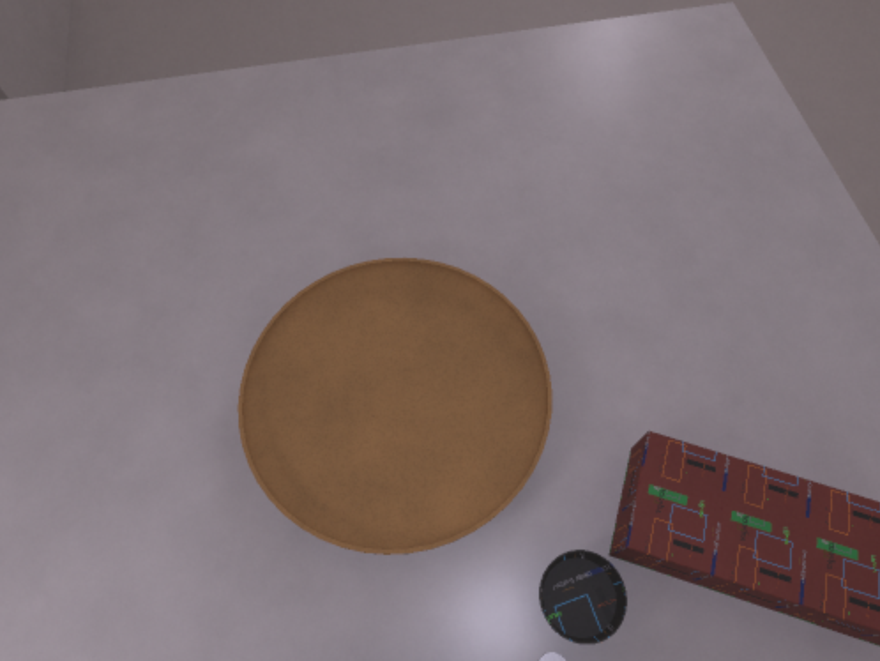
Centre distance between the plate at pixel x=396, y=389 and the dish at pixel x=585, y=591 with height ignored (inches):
8.5 inches
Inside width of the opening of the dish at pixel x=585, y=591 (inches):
2.5 inches
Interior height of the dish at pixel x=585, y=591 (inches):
0.6 inches
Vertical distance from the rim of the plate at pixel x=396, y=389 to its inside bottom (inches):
0.6 inches
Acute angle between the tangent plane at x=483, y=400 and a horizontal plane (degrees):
0°
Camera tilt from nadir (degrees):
26°
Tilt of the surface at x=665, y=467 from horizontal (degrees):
0°
